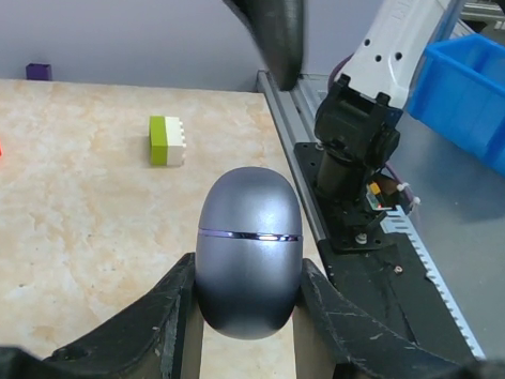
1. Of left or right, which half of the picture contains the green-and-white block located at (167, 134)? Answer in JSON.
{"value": "left"}
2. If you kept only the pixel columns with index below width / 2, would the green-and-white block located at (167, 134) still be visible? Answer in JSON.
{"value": "yes"}
